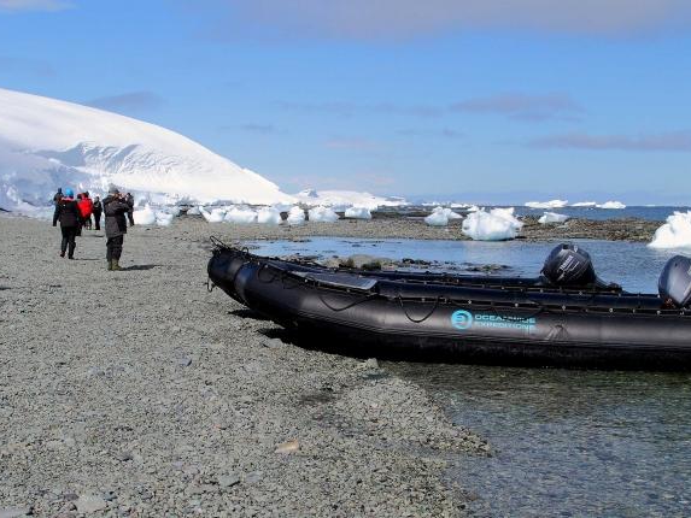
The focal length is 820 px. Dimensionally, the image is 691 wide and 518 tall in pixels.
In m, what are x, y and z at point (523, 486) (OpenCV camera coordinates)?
(1.14, 1.45, 5.24)

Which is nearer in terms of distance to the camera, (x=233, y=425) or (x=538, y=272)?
(x=233, y=425)

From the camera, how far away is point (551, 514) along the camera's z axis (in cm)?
479

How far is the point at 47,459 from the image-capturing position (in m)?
4.82

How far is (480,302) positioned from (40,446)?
17.4 feet

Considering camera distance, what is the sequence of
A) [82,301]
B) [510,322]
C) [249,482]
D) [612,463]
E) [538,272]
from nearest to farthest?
[249,482] → [612,463] → [510,322] → [82,301] → [538,272]

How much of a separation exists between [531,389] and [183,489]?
439 cm

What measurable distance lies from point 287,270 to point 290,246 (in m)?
19.2

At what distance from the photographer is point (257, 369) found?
7.90 meters

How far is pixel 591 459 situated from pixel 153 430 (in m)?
3.07

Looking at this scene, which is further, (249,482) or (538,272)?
(538,272)

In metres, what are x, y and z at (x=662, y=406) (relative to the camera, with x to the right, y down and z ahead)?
(2.91, 1.36, 7.50)

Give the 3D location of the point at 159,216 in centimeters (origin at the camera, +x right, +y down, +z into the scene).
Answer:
(-899, -207, 4001)

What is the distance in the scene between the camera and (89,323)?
9444 millimetres

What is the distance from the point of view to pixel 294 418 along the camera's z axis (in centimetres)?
629

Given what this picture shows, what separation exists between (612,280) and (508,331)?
38.0ft

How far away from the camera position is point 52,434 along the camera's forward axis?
5272 mm

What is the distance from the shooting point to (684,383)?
8.47 m

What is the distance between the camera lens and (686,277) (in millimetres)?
9572

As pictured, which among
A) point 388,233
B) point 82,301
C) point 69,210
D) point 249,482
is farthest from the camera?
point 388,233

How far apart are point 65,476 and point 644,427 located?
4584 mm

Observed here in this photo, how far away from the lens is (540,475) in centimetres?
546

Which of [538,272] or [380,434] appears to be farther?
[538,272]
